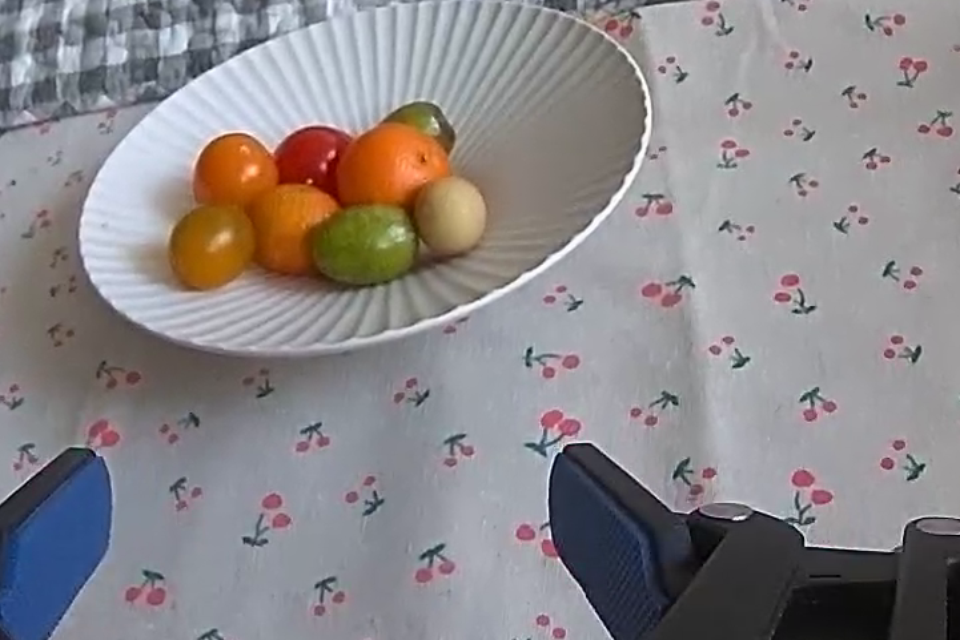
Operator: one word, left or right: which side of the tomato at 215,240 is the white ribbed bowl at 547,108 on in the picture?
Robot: right
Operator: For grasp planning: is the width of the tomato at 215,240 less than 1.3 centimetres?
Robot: no
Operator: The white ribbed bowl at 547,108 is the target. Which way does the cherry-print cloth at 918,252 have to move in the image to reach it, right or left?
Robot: left
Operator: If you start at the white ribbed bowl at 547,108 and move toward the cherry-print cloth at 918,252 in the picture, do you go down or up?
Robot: down
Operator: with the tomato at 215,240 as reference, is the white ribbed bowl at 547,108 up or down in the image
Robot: up
